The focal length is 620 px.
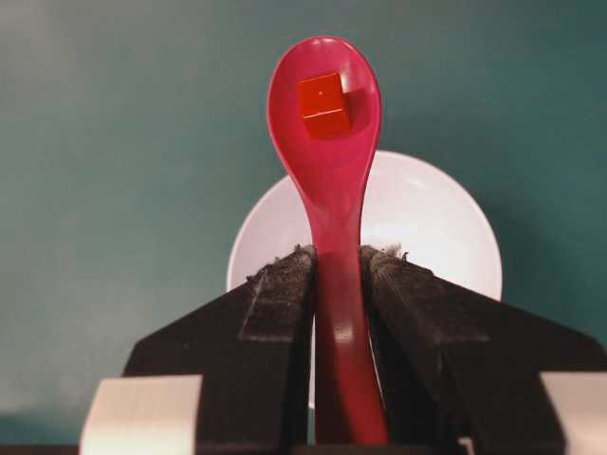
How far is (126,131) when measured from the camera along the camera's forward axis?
490mm

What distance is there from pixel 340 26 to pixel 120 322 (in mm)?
276

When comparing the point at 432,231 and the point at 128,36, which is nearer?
the point at 432,231

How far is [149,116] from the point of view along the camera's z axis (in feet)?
1.607

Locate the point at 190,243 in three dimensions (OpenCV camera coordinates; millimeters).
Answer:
(-79, 5, 443)

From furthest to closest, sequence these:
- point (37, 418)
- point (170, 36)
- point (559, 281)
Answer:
1. point (170, 36)
2. point (37, 418)
3. point (559, 281)

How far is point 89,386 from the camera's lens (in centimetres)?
42.5

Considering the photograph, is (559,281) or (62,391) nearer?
(559,281)

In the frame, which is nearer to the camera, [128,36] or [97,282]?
[97,282]

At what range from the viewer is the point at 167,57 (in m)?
0.505

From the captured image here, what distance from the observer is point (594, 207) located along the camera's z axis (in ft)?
1.254

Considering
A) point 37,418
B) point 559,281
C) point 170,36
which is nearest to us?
point 559,281

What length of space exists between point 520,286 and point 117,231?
286 millimetres

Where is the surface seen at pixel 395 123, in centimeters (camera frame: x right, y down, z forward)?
(6.8, -7.9, 43.4)

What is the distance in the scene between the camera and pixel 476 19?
447 millimetres

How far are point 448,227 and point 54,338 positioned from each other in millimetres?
287

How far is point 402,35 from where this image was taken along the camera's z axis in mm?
457

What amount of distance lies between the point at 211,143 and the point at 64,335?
176 mm

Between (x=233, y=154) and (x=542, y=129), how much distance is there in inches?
8.51

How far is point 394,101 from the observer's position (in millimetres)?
440

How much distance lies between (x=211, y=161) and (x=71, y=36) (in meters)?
0.196

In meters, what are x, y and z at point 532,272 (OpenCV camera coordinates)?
(0.143, 0.022, 0.378)

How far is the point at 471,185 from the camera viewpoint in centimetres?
40.7
